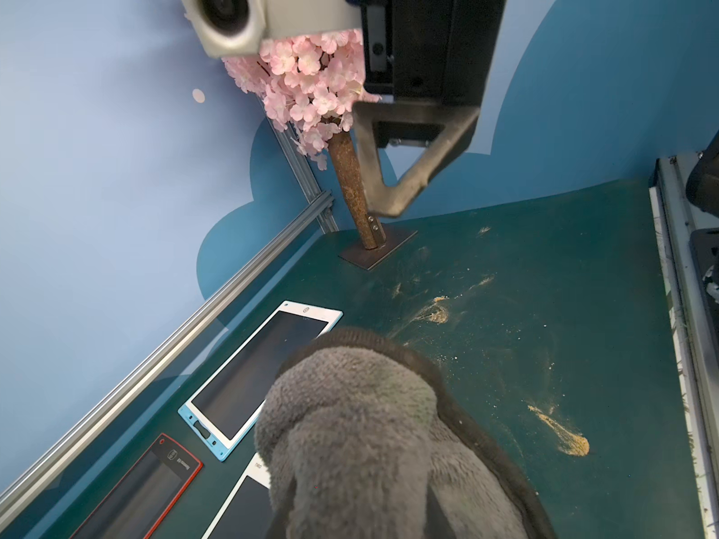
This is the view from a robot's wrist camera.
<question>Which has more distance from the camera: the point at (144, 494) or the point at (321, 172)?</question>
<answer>The point at (321, 172)</answer>
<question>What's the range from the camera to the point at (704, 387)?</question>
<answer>24.5 centimeters</answer>
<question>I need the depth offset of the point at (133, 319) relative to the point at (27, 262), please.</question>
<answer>9.6 centimeters</answer>
